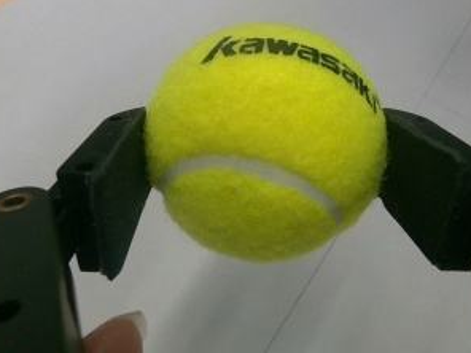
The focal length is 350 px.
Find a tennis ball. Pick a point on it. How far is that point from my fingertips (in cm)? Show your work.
Where the fingertips would meet: pixel (255, 147), depth ≈ 10.8 cm
Tennis ball: pixel (264, 140), depth ≈ 8.2 cm
Ahead = object depth − fingertip depth = 8.2 − 10.8 = -2.6 cm
Right of the fingertips ≈ 0.1 cm
Down from the fingertips ≈ 0.0 cm
Distance = √(ahead² + right² + down²) = √((-2.6)² + 0.1² + 0.0²) = 2.6 cm
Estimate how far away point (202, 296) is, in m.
0.18
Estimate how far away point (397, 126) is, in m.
0.10
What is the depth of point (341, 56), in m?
0.09
